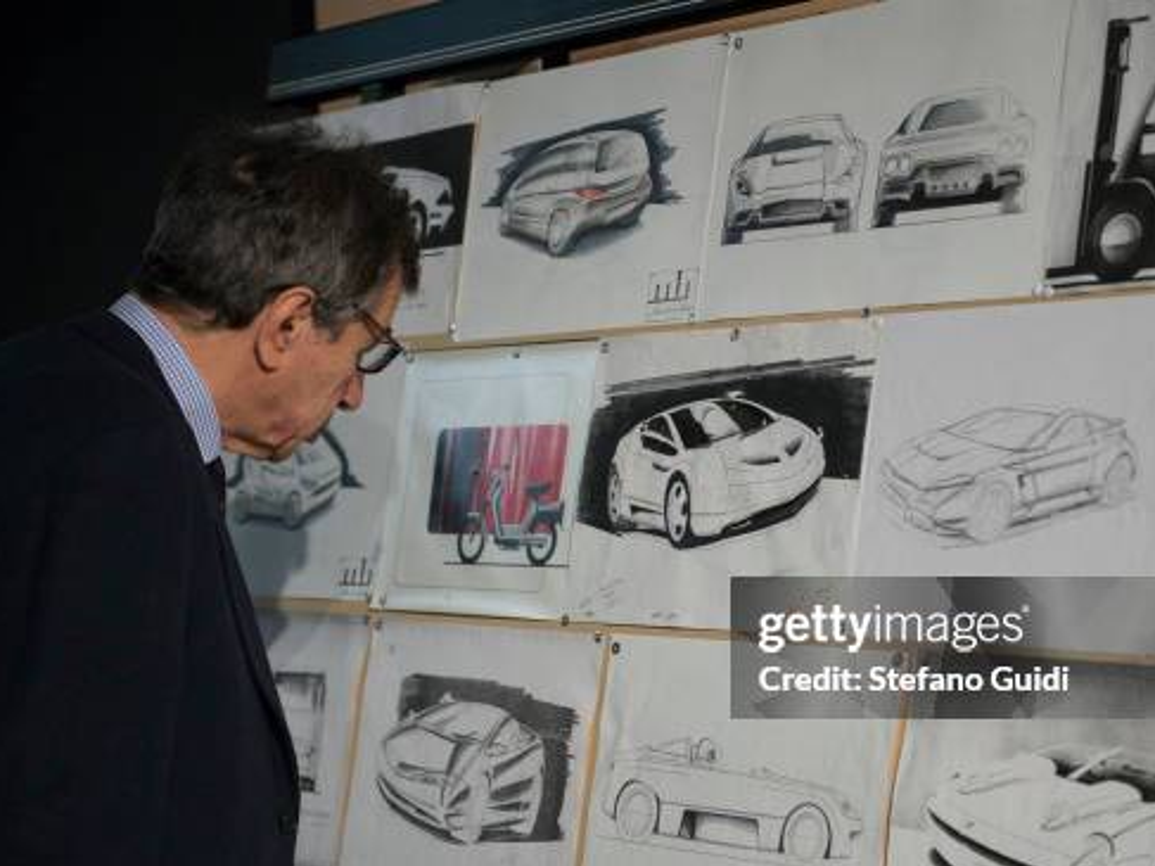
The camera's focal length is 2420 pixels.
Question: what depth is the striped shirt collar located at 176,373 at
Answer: ~1.75 m

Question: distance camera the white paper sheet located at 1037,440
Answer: ~1.97 m

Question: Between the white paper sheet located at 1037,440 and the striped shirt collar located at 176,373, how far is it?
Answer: ~0.70 m

